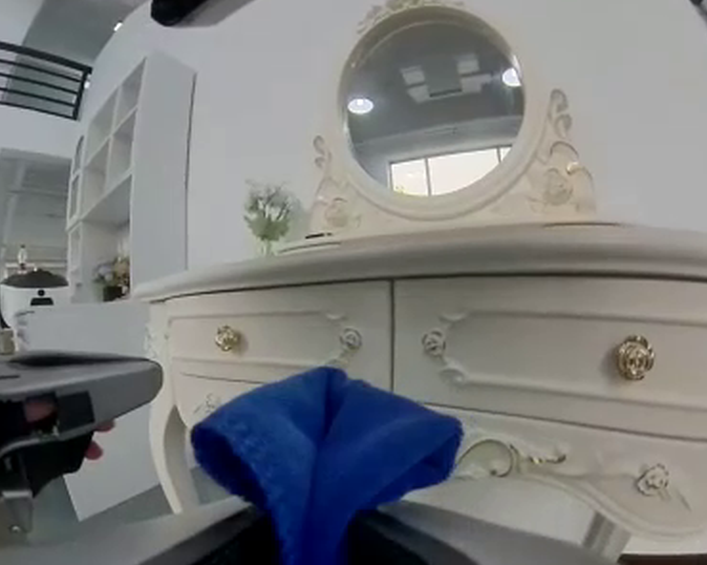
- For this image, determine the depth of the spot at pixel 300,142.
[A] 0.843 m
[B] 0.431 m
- [A] 0.843 m
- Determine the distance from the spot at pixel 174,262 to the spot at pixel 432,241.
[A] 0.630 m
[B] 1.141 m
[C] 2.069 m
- [B] 1.141 m
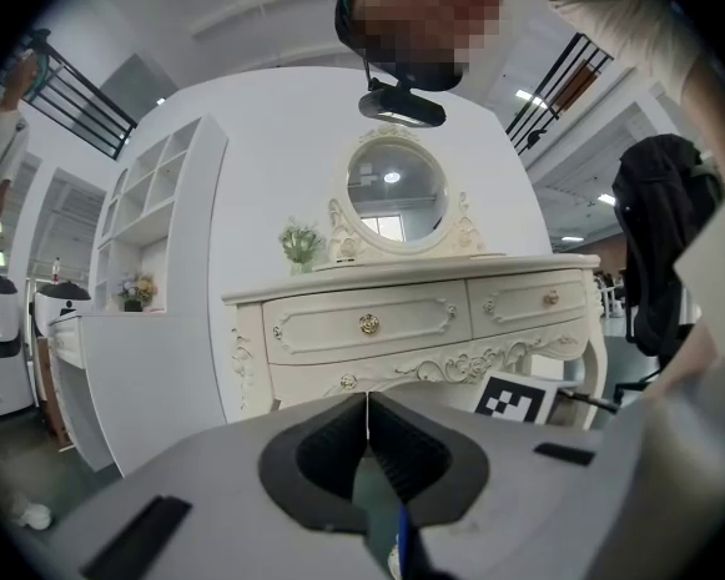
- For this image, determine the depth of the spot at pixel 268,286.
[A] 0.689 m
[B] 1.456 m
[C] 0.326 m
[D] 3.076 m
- [C] 0.326 m
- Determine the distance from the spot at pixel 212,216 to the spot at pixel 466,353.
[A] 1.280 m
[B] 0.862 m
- [A] 1.280 m
